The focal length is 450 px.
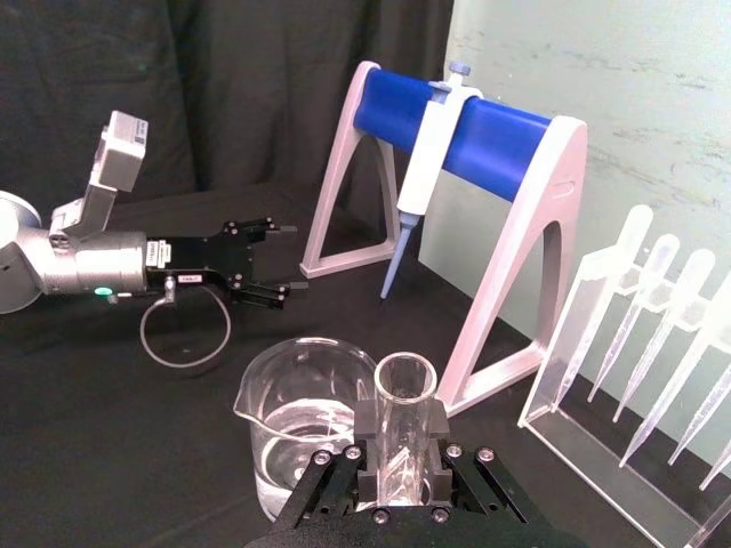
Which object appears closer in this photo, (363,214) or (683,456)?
(683,456)

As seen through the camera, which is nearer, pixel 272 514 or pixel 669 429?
pixel 272 514

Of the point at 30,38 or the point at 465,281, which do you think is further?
the point at 465,281

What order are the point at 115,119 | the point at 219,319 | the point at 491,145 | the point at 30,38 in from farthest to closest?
1. the point at 30,38
2. the point at 219,319
3. the point at 491,145
4. the point at 115,119

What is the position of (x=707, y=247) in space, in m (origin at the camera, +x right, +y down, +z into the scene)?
(0.477, -0.038, 0.620)

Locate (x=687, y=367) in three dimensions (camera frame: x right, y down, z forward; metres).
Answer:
(0.222, 0.064, 0.307)

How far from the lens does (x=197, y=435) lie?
39.5 cm

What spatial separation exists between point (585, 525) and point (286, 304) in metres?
0.39

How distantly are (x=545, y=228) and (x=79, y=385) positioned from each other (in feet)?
1.51

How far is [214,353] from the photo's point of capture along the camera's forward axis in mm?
442

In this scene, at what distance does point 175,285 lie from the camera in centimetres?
41.6

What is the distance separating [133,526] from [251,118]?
684mm

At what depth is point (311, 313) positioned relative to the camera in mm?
559

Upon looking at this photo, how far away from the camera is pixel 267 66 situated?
2.562 feet

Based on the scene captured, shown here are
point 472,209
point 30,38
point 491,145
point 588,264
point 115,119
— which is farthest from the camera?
point 472,209

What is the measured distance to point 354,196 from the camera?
1.00m

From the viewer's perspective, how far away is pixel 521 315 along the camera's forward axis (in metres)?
0.93

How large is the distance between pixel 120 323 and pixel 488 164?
0.43 m

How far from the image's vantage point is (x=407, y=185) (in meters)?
0.42

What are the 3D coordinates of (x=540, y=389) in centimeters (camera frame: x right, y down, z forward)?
(16.1, 10.5, 40.9)

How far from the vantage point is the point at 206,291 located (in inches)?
22.51

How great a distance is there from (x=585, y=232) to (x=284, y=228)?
0.54 metres

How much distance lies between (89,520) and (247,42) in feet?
2.32
